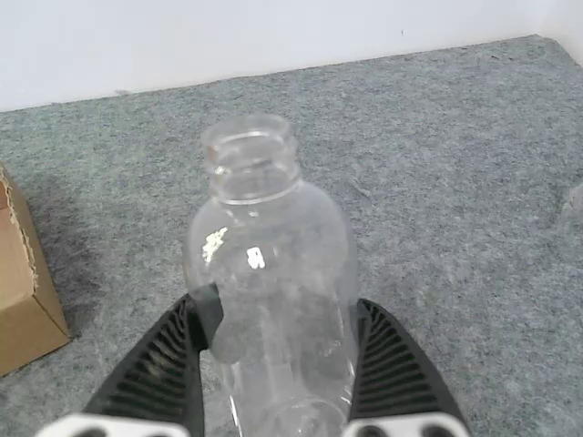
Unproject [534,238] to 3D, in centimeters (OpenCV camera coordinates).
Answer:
(17.9, 1.5, 31.4)

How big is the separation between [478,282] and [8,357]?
0.296 metres

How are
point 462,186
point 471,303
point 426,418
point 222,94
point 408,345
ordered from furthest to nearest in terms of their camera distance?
point 222,94 > point 462,186 > point 471,303 > point 408,345 > point 426,418

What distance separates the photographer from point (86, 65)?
16.90 inches

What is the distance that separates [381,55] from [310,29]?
0.103 m

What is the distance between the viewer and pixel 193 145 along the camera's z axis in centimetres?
39.5

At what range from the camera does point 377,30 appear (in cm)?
49.5

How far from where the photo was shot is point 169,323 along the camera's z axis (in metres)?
0.109

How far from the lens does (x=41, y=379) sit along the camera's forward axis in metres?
0.241

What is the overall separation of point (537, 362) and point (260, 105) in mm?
342

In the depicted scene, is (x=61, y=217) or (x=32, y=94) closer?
(x=61, y=217)

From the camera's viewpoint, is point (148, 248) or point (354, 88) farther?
point (354, 88)

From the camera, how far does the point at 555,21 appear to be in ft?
1.762

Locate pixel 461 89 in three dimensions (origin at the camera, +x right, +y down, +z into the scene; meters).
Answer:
(0.182, -0.146, 0.465)

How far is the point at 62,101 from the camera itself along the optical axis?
447 mm

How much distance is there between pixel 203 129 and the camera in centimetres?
41.2

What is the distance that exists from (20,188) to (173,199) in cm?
13.6

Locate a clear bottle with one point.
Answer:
(271, 274)
